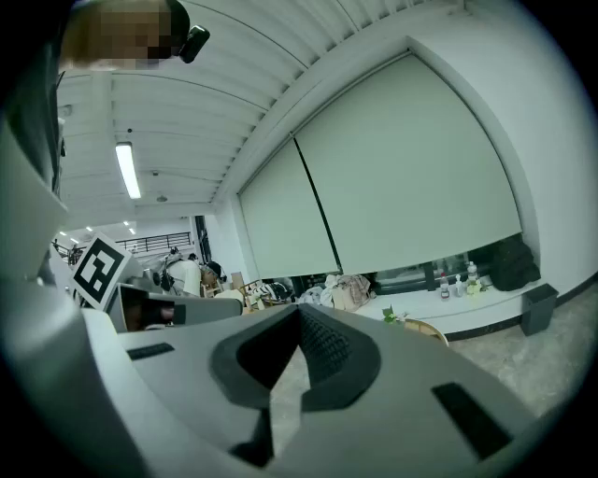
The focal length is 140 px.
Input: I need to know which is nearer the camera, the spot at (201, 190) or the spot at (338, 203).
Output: spot at (338, 203)
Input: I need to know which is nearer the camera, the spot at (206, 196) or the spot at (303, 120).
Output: spot at (303, 120)
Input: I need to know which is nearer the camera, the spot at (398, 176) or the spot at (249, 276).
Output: spot at (398, 176)
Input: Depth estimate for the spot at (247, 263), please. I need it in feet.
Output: 9.0
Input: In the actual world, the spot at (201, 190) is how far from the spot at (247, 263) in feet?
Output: 6.9
